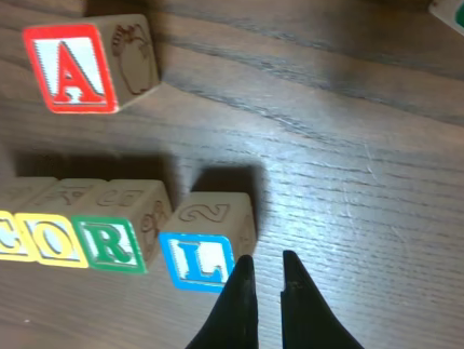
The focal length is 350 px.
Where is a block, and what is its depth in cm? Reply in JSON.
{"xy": [92, 57], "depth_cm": 11.1}
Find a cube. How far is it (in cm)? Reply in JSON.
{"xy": [207, 236], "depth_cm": 13.2}
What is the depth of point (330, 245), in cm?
15.8
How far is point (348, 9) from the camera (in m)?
0.12
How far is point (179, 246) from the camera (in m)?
0.14
